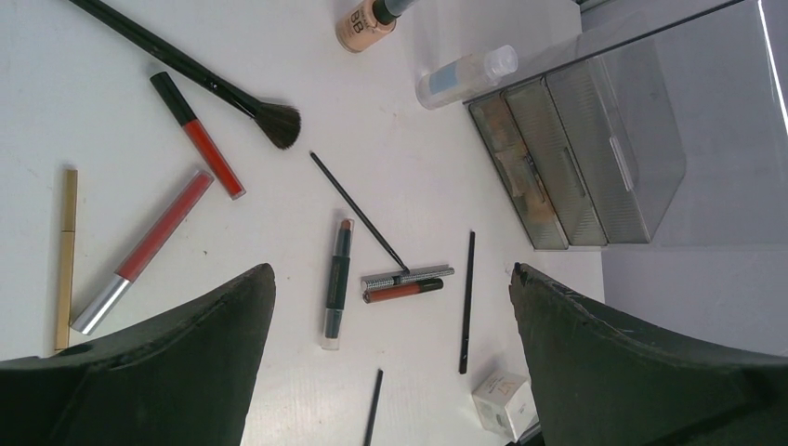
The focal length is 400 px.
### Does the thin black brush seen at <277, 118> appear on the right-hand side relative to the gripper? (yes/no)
No

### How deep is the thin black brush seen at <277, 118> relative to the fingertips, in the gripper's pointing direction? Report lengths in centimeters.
That'd be 20.3 centimetres.

